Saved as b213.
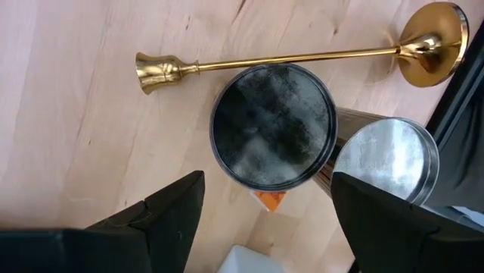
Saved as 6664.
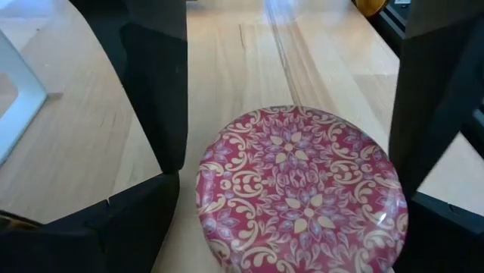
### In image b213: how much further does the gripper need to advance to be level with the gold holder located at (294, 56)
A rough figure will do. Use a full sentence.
The forward offset of the gold holder located at (294, 56) from the gripper's fingertips along the gripper's axis is 12 cm.

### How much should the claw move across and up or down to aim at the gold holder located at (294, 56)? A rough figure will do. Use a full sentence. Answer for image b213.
The end effector points straight at the gold holder located at (294, 56) after shifting 3 cm to the right and 5 cm up.

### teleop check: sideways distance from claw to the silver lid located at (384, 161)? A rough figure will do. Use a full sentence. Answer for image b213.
To be in line with the silver lid located at (384, 161), the fingertips should slide 9 cm to the right.

